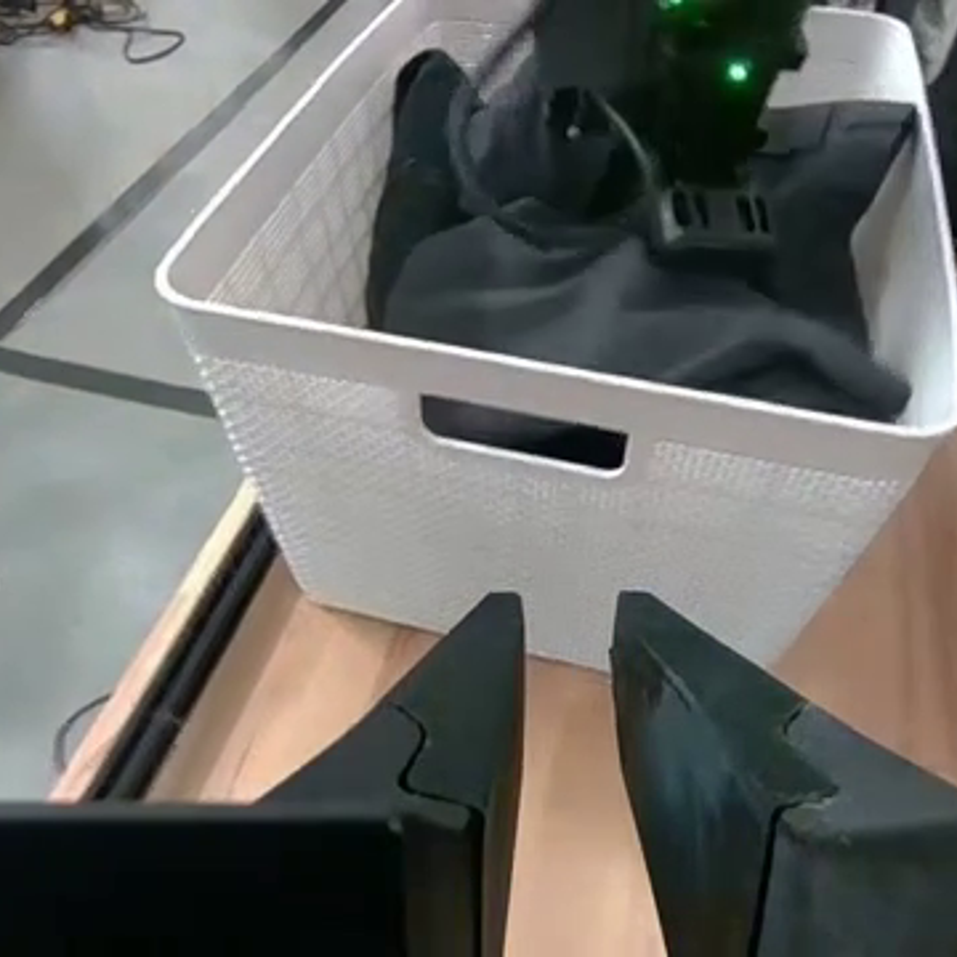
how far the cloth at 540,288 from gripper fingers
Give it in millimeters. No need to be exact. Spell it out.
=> Three hundred forty-nine millimetres.
